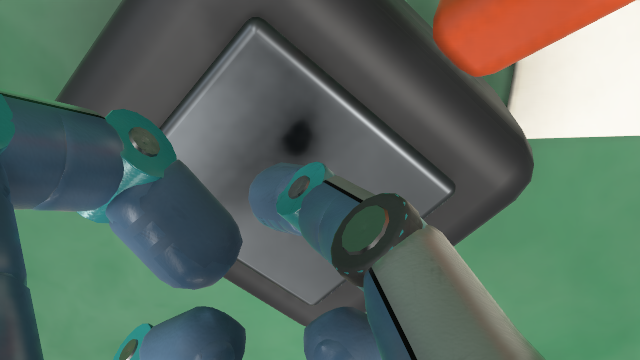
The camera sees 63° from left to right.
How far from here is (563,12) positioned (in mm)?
89

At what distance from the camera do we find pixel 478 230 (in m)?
0.229

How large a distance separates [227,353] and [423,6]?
0.131 metres

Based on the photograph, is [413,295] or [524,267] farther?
[524,267]

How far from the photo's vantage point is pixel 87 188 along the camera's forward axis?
73 millimetres

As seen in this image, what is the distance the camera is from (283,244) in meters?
0.148

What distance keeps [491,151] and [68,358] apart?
244mm

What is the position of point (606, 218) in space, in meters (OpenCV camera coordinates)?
(0.123, 0.017, 0.226)

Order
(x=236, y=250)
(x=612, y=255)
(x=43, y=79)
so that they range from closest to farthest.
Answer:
(x=236, y=250)
(x=43, y=79)
(x=612, y=255)

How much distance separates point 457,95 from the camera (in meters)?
0.136

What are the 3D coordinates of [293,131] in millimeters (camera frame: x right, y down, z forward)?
(-7, -12, 129)

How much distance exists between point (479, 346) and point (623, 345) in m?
0.265

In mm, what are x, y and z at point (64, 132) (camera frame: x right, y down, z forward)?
(-34, -6, 70)

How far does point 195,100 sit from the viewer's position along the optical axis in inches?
4.91

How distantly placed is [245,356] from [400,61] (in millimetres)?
198

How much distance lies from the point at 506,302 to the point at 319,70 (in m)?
0.180

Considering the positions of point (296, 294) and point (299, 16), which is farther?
point (296, 294)

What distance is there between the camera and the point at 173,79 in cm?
12.8

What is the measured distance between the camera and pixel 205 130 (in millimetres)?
129

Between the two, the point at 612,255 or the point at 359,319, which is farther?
the point at 612,255

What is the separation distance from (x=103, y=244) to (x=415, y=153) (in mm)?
160

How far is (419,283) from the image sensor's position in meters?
0.065

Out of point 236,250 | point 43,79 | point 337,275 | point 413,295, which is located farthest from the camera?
point 43,79
